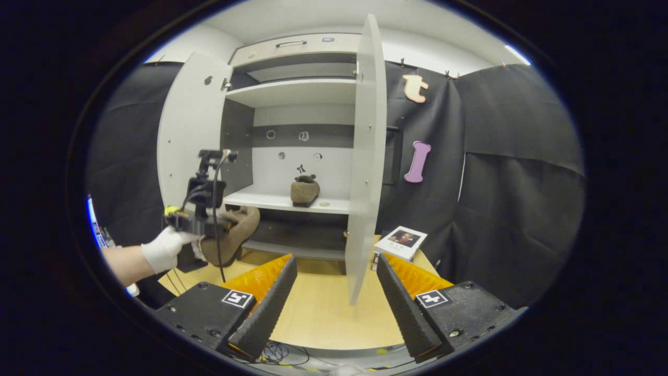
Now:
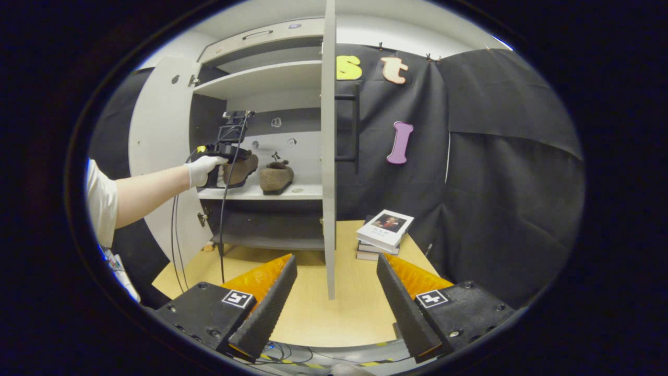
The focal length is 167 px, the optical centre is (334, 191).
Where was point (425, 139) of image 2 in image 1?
[441, 158]
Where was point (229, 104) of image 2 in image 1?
[257, 112]
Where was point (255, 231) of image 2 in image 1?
[277, 239]
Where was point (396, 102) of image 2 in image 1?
[416, 121]
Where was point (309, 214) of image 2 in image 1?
[334, 227]
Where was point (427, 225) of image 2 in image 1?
[438, 241]
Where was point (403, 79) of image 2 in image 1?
[423, 98]
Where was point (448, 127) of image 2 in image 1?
[463, 147]
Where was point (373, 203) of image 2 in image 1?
[390, 220]
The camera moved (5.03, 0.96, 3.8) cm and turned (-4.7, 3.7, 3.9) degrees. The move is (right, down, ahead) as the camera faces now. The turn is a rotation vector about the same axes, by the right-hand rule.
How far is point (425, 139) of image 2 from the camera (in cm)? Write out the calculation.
In image 1: (441, 158)
Lens distortion: too large to triangulate
Estimated depth ~ 87.9 cm
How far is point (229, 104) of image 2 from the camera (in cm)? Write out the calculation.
In image 1: (257, 112)
Lens distortion: too large to triangulate
Estimated depth ~ 57.0 cm
